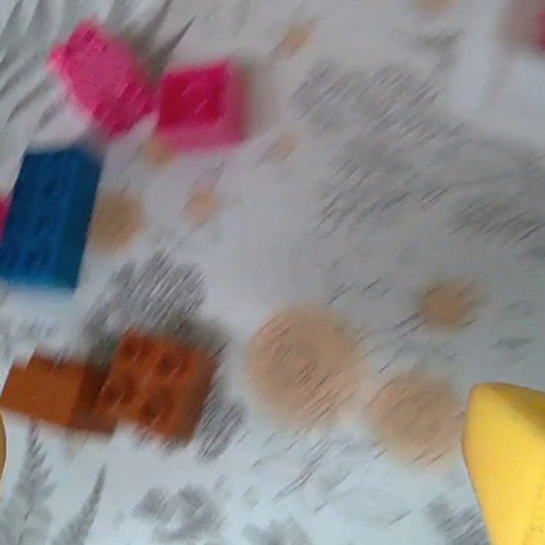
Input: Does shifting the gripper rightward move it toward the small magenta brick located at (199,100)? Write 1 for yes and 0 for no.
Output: 0
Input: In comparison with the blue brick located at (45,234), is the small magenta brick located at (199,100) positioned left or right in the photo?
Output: Right.
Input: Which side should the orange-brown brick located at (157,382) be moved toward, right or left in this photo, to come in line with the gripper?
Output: Right.
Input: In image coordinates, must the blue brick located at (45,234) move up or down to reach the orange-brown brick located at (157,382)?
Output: Down.
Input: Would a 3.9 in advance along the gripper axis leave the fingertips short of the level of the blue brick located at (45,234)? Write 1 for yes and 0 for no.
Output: 1
